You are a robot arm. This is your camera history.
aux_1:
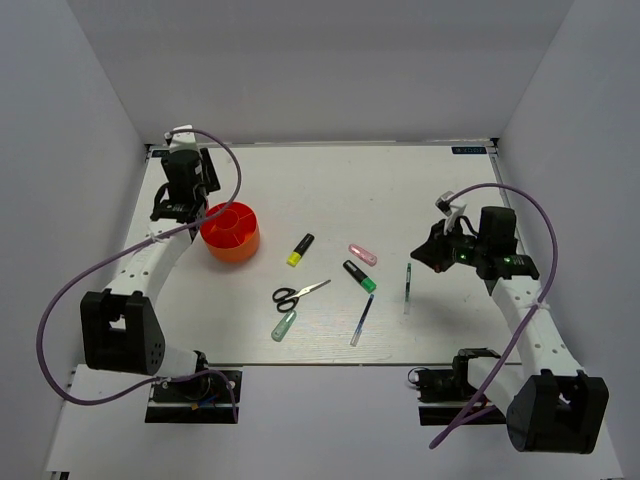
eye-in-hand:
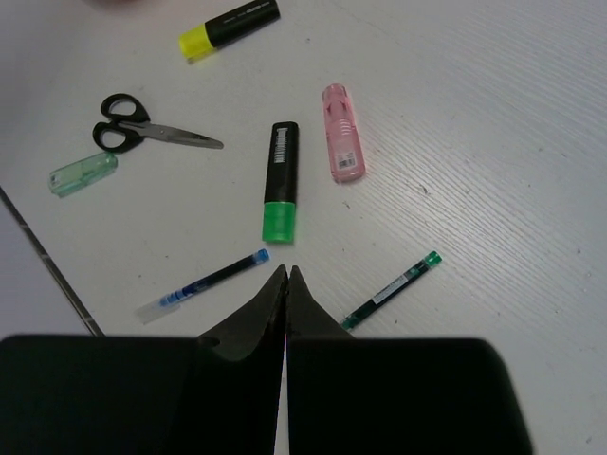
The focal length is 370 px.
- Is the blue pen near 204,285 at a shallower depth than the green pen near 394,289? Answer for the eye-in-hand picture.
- no
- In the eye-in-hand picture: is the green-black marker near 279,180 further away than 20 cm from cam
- yes
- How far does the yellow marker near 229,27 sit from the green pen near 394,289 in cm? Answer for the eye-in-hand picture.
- 28.9 cm
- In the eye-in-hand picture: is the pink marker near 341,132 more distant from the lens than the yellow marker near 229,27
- no
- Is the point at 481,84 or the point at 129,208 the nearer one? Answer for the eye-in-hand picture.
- the point at 481,84
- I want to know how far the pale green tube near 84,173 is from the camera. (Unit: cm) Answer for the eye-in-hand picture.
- 38.8 cm
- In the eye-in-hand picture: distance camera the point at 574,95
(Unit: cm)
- 26.5 cm
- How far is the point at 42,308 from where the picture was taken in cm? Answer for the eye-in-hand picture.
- 39.0 cm
